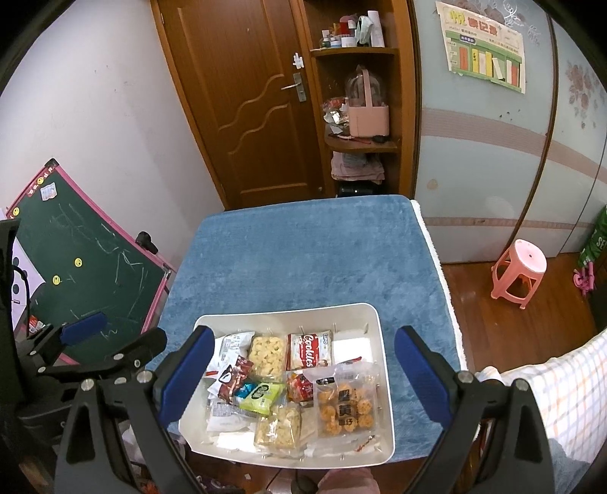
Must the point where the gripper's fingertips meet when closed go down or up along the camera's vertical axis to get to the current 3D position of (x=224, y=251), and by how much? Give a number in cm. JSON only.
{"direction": "up", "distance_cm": 6.5}

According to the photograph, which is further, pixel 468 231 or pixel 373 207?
pixel 468 231

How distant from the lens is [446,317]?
382 millimetres

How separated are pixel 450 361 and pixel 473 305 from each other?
980mm

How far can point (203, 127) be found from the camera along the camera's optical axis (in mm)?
1308

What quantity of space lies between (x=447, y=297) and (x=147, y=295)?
2.988 ft

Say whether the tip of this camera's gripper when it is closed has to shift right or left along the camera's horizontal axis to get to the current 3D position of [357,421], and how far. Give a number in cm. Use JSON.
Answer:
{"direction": "right", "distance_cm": 7.0}

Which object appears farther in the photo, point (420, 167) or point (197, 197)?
point (197, 197)

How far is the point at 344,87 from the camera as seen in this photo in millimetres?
1045

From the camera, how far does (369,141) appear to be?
0.863m

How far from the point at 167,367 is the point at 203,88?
1.641 metres

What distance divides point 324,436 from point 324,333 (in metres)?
0.182

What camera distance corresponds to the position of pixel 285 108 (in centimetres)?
120.3

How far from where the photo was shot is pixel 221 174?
161.5cm

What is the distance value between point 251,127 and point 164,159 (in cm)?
59.8

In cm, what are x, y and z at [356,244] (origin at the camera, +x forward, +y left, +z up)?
(54.6, -12.4, 4.2)

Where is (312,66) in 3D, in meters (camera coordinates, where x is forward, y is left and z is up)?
(0.961, -0.046, 1.095)

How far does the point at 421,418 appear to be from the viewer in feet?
0.906

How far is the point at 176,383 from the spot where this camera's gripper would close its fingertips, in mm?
78

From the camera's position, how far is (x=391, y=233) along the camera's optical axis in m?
0.548

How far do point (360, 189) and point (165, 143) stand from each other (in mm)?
1171

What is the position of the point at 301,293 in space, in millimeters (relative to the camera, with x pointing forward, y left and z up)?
(484, 7, -66)

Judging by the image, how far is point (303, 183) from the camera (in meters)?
1.639

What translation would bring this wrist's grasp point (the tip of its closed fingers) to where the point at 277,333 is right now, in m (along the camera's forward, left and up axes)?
(0.282, 0.051, -0.095)

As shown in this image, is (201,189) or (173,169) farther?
(201,189)

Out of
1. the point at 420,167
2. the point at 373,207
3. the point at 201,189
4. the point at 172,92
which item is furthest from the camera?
the point at 201,189

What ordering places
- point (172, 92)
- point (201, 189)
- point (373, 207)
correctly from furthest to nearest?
point (201, 189) > point (172, 92) > point (373, 207)
